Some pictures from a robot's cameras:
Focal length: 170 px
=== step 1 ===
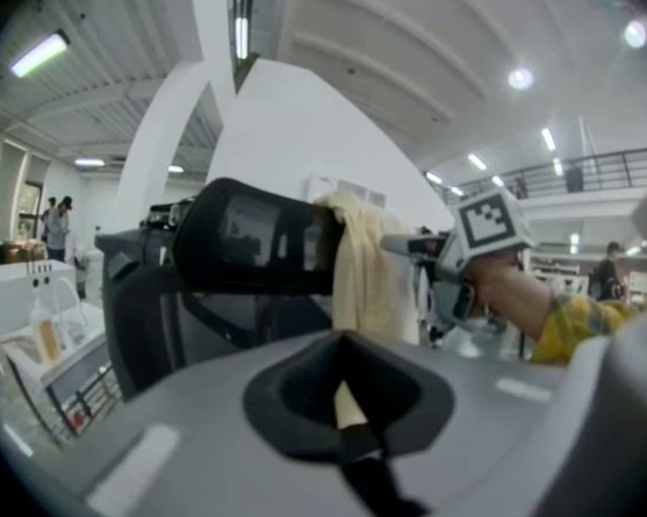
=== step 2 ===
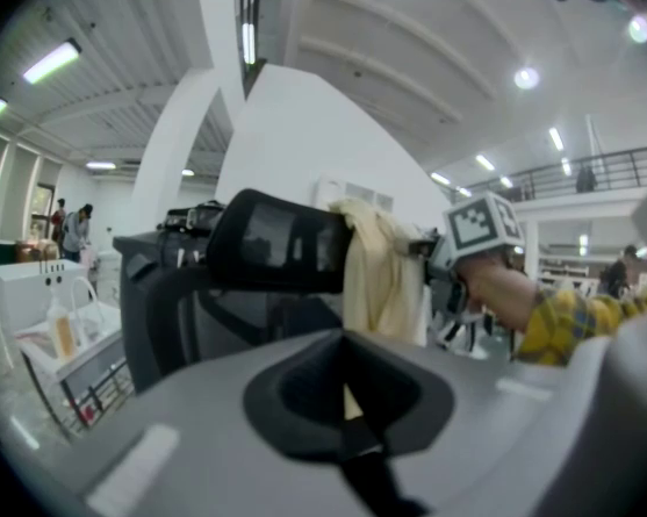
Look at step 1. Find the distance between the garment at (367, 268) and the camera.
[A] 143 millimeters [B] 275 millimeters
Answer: B
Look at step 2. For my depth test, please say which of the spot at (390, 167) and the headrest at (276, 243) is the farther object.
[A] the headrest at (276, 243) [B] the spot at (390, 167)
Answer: B
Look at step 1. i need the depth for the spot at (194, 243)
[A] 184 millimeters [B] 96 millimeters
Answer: A
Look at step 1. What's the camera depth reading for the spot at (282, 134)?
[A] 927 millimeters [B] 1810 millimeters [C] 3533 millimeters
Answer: B
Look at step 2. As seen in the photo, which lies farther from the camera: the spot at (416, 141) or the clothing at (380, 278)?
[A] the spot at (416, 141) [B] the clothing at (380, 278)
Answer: A
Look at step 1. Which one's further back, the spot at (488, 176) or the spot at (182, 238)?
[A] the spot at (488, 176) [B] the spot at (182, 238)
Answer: A
